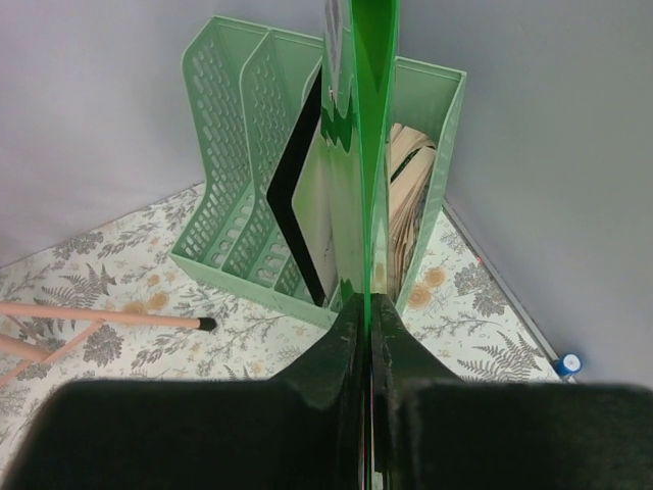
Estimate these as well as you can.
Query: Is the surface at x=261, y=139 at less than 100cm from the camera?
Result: yes
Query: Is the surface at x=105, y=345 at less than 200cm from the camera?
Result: yes
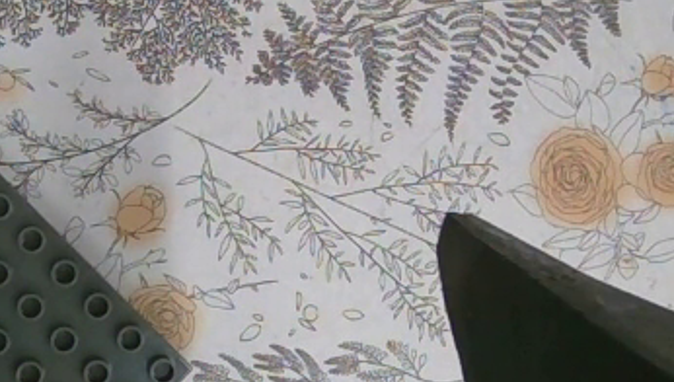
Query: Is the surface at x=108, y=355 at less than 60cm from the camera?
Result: yes
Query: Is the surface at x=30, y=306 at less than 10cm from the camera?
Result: no
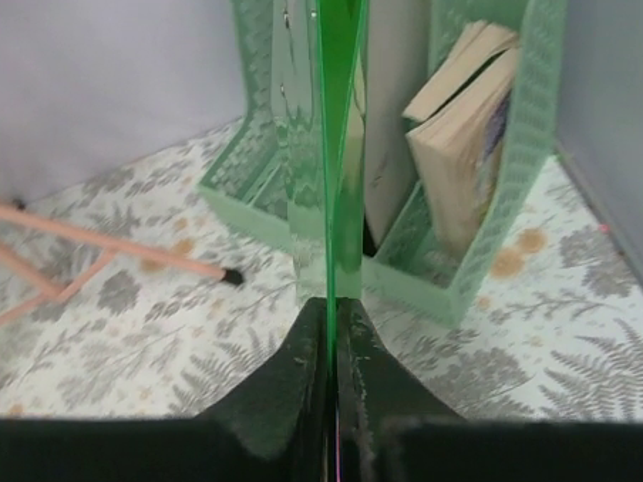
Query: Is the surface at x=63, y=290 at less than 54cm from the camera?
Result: no
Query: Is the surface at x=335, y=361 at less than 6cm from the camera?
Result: no
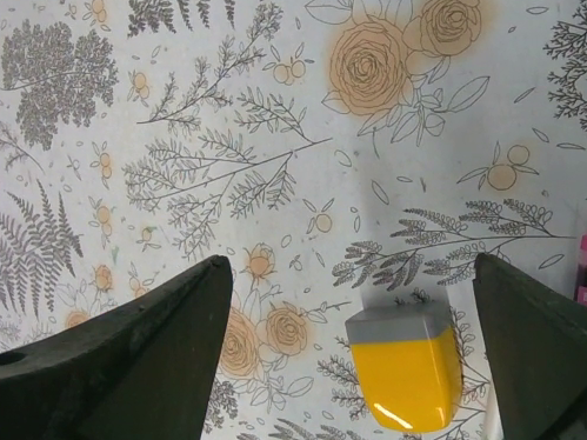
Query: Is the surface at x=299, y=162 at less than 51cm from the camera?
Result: yes
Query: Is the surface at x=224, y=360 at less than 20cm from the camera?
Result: no
